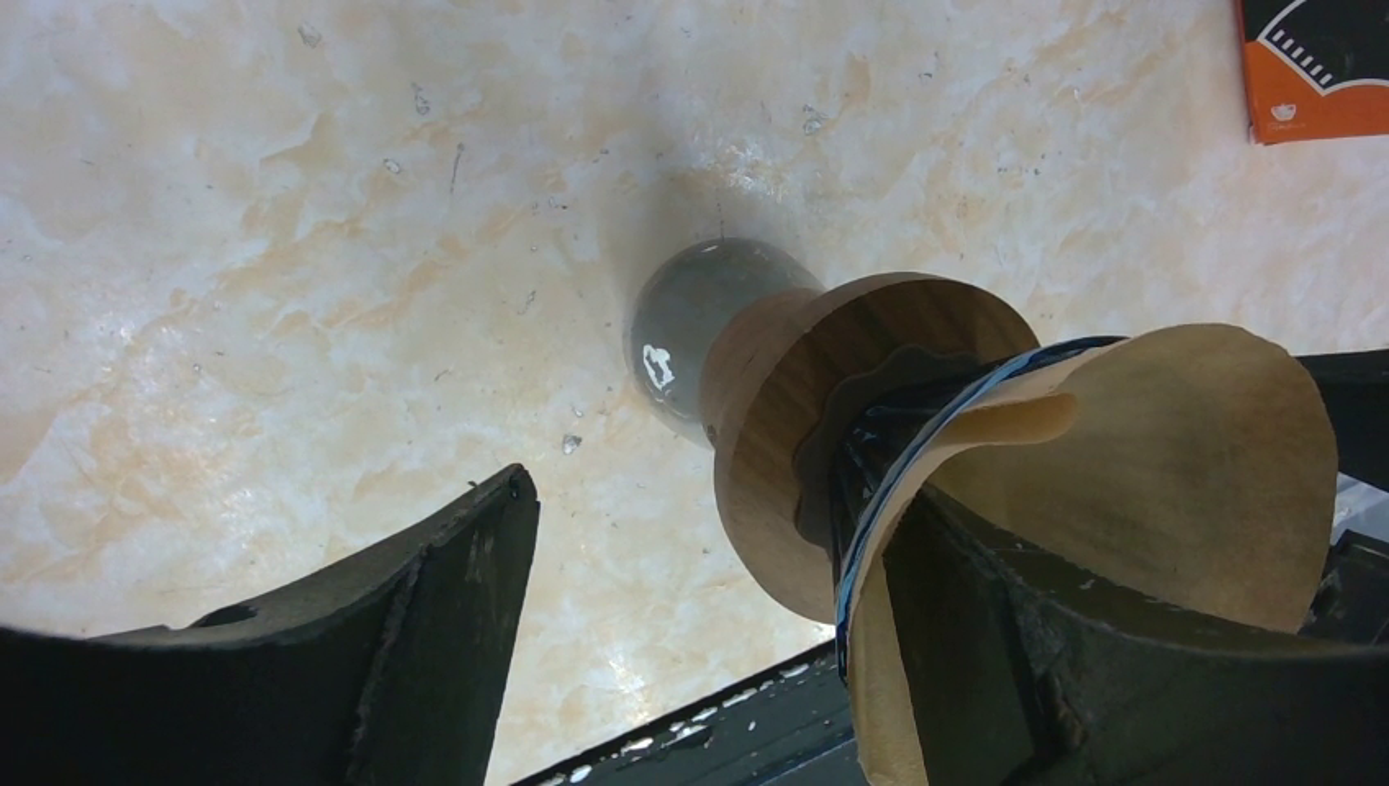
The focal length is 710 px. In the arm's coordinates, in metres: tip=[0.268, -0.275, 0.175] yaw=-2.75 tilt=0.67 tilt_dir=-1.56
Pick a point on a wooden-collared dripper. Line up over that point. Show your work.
Wooden-collared dripper: at (819, 410)
Spot straight below the gripper: (596, 345)
Error right in the picture ≈ 0.032 m
Error up in the picture ≈ 0.010 m, after correcting for the viewing angle (in raw pixels, the point is below the landing spot)
Picture right, in the arm's axes = (cos(yaw), sin(yaw)) = (cos(-2.75), sin(-2.75)) = (-0.924, -0.382)
Picture up, in the arm's axes = (-sin(yaw), cos(yaw)) = (0.382, -0.924)
Move = error right × picture right + error up × picture up = 0.032 × (-0.924, -0.382) + 0.010 × (0.382, -0.924) = (-0.026, -0.021) m
Target = tip + move = (0.268, -0.275) + (-0.026, -0.021) = (0.242, -0.296) m
Length of the move = √((-0.026)² + (-0.021)²) = 0.033 m
Already lined up (within 0.02 m)? 0.033 ≥ 0.02, so no
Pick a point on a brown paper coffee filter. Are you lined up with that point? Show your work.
Brown paper coffee filter: at (1147, 475)
Spot straight below the gripper: (596, 345)
Error right in the picture ≈ 0.094 m
Error up in the picture ≈ 0.001 m
Picture right, in the arm's axes = (cos(yaw), sin(yaw)) = (cos(-2.75), sin(-2.75)) = (-0.924, -0.382)
Picture up, in the arm's axes = (-sin(yaw), cos(yaw)) = (0.382, -0.924)
Move = error right × picture right + error up × picture up = 0.094 × (-0.924, -0.382) + 0.001 × (0.382, -0.924) = (-0.086, -0.037) m
Target = tip + move = (0.268, -0.275) + (-0.086, -0.037) = (0.182, -0.312) m
Length of the move = √((-0.086)² + (-0.037)²) = 0.094 m
Lined up (within 0.02 m)? 0.094 ≥ 0.02, so no
